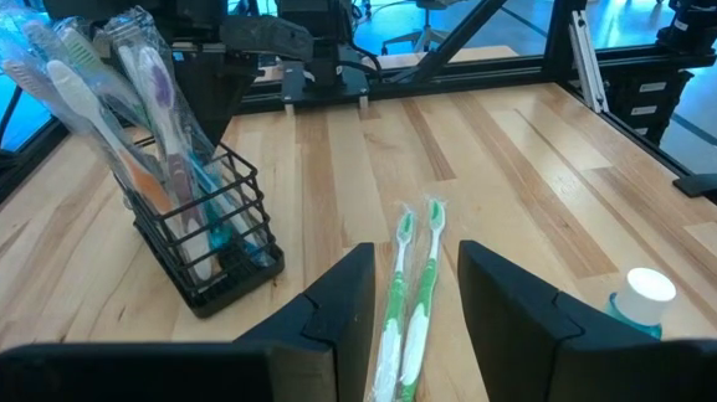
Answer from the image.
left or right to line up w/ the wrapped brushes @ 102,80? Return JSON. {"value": "left"}
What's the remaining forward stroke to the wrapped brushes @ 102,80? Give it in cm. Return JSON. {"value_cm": 13.2}
